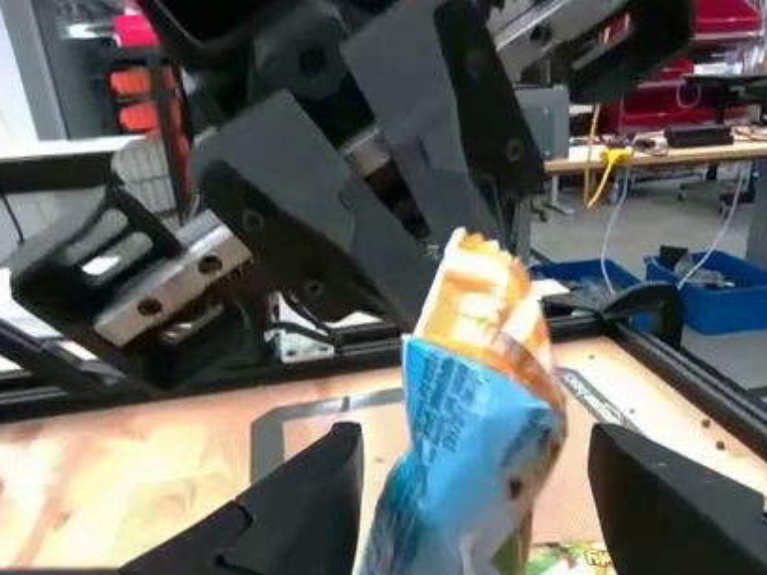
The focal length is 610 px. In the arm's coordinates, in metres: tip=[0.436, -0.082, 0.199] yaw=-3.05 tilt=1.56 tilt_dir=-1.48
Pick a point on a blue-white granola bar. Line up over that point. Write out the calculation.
Blue-white granola bar: pixel (462, 434)
Where the gripper would land: (479, 448)
Offset right in the picture ≈ -0.004 m
Offset up in the picture ≈ -0.023 m (as if seen from straight overhead; perspective puts the point's pixel above the landing spot)
Picture right, in the arm's axes = (cos(yaw), sin(yaw)) = (cos(-3.05), sin(-3.05)) = (-0.996, -0.091)
Picture up, in the arm's axes = (-sin(yaw), cos(yaw)) = (0.091, -0.996)
Move = offset right · picture right + offset up · picture up = -0.004 · (-0.996, -0.091) + (-0.023) · (0.091, -0.996) = (0.002, 0.023) m
New position = tip + move = (0.436, -0.082) + (0.002, 0.023) = (0.438, -0.059) m
Distance to move = √(0.002² + 0.023²) = 0.023 m
Lined up already (within 0.02 m)? 0.023 ≥ 0.02, so no
